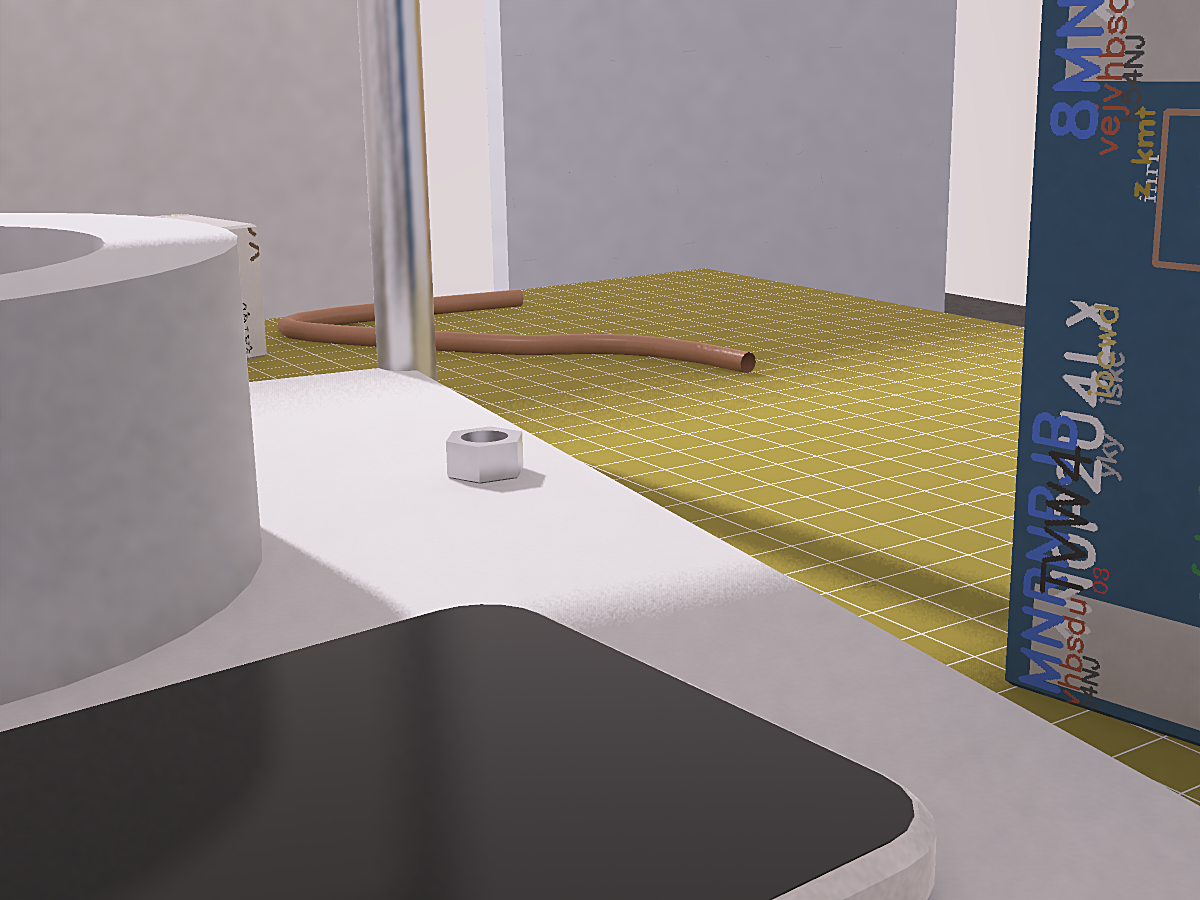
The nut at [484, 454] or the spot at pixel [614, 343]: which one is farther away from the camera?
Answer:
spot at pixel [614, 343]
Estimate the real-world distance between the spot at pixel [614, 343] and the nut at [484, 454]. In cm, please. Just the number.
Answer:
18
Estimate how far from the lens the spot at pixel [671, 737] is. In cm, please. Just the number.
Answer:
15
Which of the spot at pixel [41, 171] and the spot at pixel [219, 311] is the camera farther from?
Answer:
spot at pixel [41, 171]
